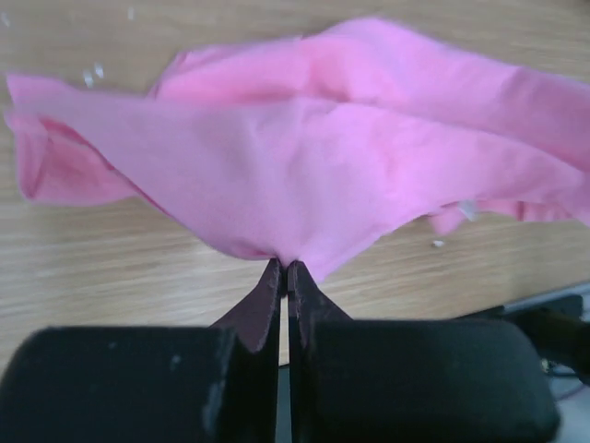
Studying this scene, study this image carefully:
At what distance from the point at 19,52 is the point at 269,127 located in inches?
7.27

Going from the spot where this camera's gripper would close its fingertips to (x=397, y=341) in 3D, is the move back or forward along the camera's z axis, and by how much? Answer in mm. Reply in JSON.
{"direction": "back", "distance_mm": 116}

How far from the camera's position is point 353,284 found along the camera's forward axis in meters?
0.378

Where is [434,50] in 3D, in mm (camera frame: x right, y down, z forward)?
(138, -173, 358)

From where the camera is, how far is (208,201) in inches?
10.08

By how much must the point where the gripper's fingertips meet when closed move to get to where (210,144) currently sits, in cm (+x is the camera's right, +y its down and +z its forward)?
(-6.1, -7.8, 12.5)

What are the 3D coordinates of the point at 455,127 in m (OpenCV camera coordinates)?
(0.154, -0.092, 0.346)

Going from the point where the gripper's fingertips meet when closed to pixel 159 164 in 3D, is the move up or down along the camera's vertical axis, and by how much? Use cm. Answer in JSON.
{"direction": "up", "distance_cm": 6.1}

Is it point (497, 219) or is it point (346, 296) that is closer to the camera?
point (346, 296)

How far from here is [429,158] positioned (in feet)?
1.123

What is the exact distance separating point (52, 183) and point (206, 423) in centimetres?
28.9

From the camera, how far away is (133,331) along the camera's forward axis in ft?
0.111

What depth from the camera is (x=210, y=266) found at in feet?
1.043

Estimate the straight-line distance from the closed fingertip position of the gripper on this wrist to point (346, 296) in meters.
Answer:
0.240

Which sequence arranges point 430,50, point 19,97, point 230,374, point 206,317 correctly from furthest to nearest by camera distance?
point 430,50, point 206,317, point 19,97, point 230,374

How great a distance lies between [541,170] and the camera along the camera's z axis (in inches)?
13.72

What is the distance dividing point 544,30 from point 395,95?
0.296 m

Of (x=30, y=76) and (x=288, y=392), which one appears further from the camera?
(x=30, y=76)

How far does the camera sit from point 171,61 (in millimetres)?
295

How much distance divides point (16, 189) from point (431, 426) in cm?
31.6

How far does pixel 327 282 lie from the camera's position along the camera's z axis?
1.202 feet

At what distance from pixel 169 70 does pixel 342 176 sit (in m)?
0.166

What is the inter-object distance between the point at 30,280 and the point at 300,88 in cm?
26.4

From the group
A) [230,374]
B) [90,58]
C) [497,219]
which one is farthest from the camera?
[497,219]

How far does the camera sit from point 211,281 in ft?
1.047

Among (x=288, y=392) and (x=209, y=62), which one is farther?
(x=209, y=62)

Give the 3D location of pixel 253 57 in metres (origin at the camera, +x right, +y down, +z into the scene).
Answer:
(-0.036, -0.140, 0.304)
